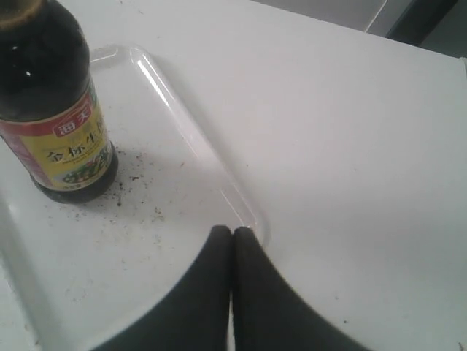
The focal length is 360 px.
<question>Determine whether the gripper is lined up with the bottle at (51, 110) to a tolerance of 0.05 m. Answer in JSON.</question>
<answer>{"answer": false}</answer>
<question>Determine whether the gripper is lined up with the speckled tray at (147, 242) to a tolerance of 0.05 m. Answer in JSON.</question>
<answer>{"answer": false}</answer>
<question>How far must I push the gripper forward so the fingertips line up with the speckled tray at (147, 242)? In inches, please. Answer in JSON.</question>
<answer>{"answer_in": 6}</answer>
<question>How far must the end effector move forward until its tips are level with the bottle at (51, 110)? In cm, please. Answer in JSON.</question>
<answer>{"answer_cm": 8}</answer>
